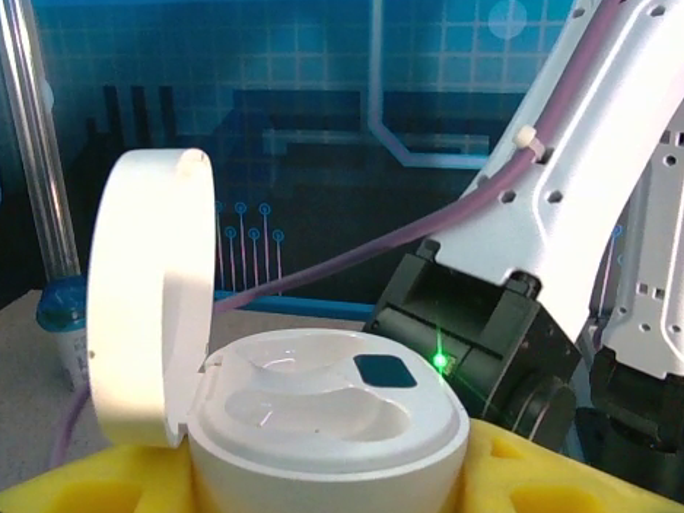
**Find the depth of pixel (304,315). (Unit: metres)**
0.827

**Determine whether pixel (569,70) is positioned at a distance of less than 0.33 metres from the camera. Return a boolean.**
true

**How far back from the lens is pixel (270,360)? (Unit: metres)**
0.089

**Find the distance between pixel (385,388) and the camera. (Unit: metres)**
0.078

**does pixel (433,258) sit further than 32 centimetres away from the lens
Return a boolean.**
false

